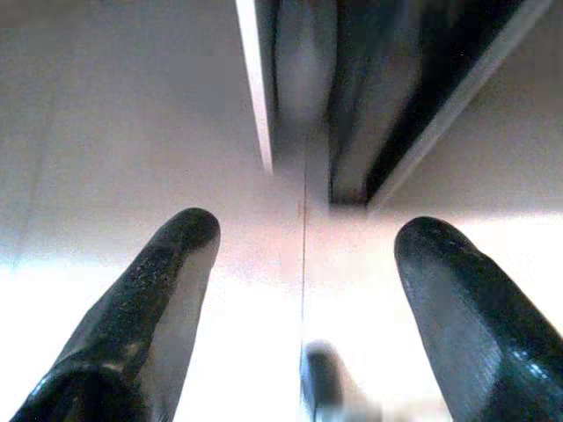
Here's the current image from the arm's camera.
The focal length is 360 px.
1. From where the camera is, is the spot at column 143, row 287 the more distant one compared to the spot at column 338, row 318?
Options: No | Yes
No
2. Out of the spot at column 289, row 94 and the spot at column 325, row 175, which one is the farther away?
Options: the spot at column 289, row 94 | the spot at column 325, row 175
the spot at column 325, row 175
3. How far from the camera would you say the spot at column 31, row 284 is?
Options: 118.5 cm | 68.9 cm
68.9 cm
4. Camera-to-spot at column 355, row 362 range?
Options: 41.1 cm | 62.1 cm
62.1 cm
5. What's the distance to the spot at column 431, row 224 from the camera position?
Options: 4.7 cm | 9.2 cm
9.2 cm
6. Estimate the distance that separates the spot at column 31, row 284 and the spot at column 143, row 287.
Options: 175.1 cm | 79.2 cm | 117.7 cm | 53.2 cm
79.2 cm
7. How much is the distance from the spot at column 289, row 94 to the spot at column 431, row 224?
Options: 27.7 cm | 57.5 cm | 248.4 cm | 119.5 cm
57.5 cm
